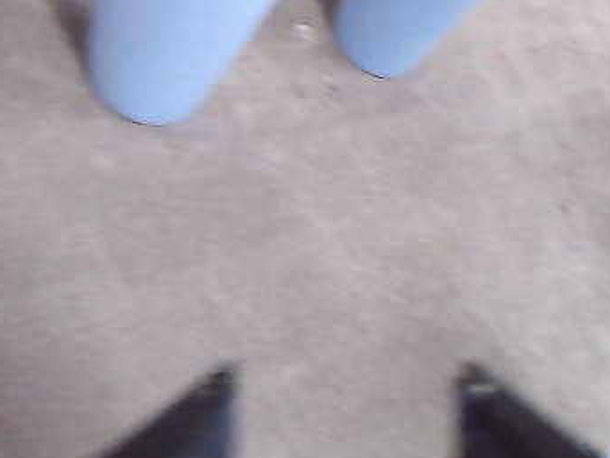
How far does the surface at column 442, row 147 lie from the point of view of this shot in inches? Reply in plain English.
I'd estimate 19.1 inches.
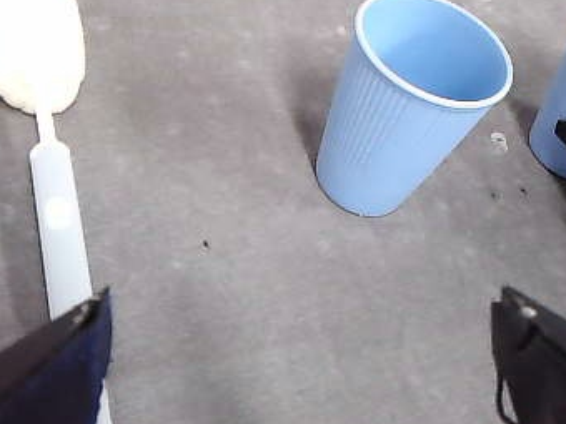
How far does the surface at column 308, row 178 lie from the point of view of this shot in inches? Reply in plain English.
I'd estimate 17.0 inches.
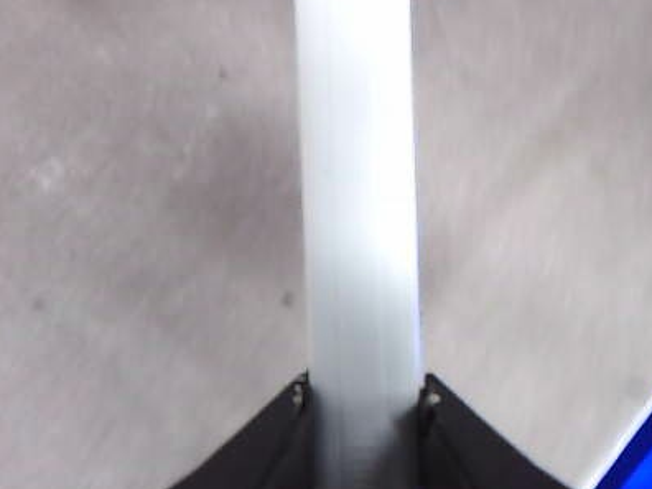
How far does the surface at column 13, row 96 lie from the point of view of this shot in inches? Reply in plain English.
I'd estimate 15.7 inches.
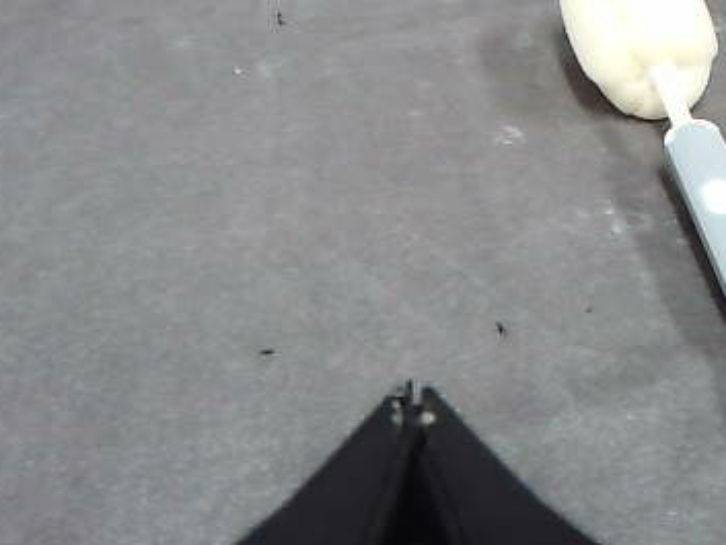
How far does the surface at column 506, row 527 lie from the point of view of this shot in inches? Reply in plain English.
I'd estimate 3.6 inches.
